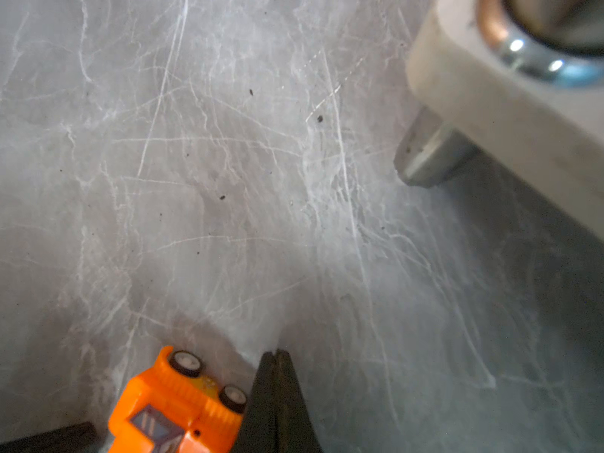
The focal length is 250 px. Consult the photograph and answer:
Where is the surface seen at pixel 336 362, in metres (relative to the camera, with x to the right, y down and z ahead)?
(0.013, 0.050, 0.103)

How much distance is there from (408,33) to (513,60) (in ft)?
0.327

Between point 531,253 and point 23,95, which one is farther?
point 23,95

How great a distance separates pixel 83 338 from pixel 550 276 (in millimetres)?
194

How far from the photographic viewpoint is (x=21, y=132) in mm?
127

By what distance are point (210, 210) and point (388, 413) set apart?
0.104m

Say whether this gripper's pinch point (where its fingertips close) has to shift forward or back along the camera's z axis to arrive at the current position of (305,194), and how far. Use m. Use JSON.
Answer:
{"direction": "forward", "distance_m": 0.020}

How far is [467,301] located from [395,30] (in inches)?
4.70

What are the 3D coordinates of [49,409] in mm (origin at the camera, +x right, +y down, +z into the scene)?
(-111, 75, 102)

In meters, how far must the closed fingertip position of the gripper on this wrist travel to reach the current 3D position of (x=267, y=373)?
0.016

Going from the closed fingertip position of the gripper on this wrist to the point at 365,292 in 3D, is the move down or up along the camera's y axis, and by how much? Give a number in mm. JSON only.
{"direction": "up", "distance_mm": 23}

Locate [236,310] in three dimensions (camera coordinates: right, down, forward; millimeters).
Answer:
(-28, 33, 107)

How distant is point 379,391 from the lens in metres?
0.101

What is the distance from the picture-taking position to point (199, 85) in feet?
0.415

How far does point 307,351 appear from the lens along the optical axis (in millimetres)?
104

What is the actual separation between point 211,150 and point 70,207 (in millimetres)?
78

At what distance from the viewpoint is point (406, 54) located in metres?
0.124

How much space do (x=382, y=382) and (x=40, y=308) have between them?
0.156 metres

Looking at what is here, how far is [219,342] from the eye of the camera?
0.105 meters

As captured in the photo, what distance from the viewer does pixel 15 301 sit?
0.363 feet

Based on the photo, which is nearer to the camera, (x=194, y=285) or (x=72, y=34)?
(x=194, y=285)

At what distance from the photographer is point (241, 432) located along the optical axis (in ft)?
0.199

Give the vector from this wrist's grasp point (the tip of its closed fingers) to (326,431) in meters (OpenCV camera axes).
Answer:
(0.020, 0.024, 0.004)

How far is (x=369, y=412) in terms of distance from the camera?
0.100m
